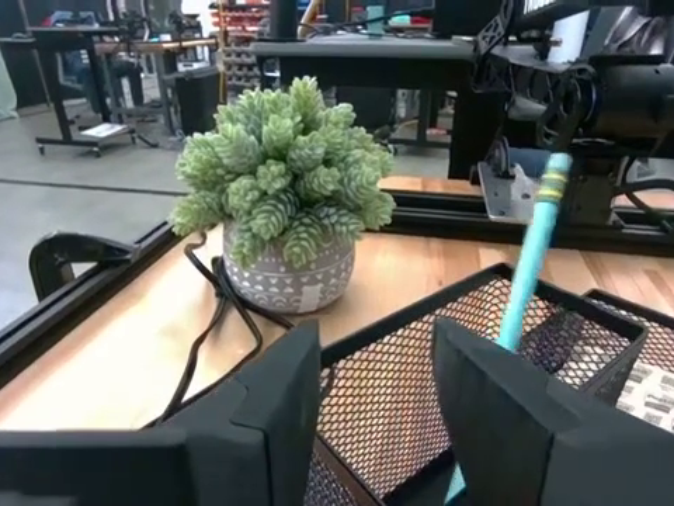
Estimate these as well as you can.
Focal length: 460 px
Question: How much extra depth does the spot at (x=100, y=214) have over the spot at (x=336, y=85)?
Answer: 191.4 cm.

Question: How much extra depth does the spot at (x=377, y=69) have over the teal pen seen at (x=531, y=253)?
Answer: 56.9 cm.

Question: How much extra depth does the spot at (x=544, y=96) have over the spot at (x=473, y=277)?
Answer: 28.7 cm.

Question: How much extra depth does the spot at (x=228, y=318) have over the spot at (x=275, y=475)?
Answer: 24.7 cm.

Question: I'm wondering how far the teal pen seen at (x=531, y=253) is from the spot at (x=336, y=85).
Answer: 66.7 cm.

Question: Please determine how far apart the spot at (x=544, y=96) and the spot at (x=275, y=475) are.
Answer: 47.9 cm.

